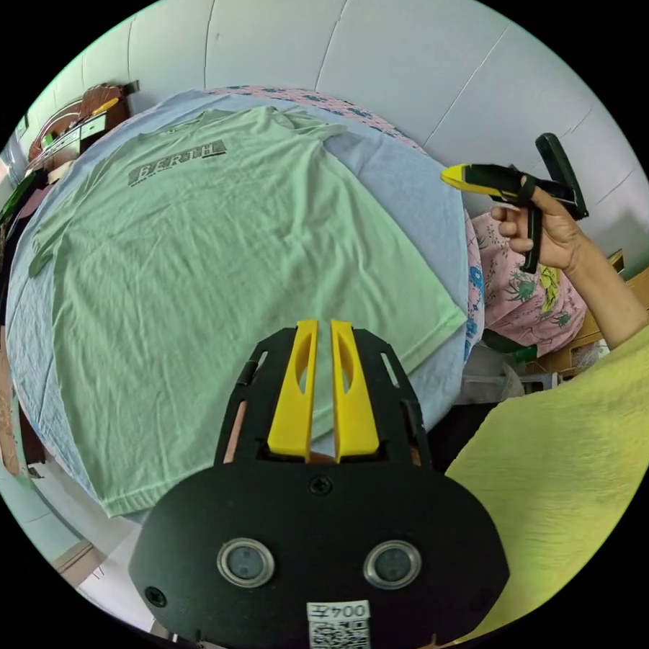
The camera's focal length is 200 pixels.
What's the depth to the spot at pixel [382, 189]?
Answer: Roughly 42.8 cm.
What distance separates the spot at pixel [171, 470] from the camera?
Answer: Roughly 17.8 cm.
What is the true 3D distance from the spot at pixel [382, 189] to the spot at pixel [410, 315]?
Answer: Roughly 33.2 cm.
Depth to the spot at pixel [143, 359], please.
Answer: Roughly 21.1 cm.
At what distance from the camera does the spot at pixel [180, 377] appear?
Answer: Roughly 22.1 cm.
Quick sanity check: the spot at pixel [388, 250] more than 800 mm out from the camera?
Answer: No.
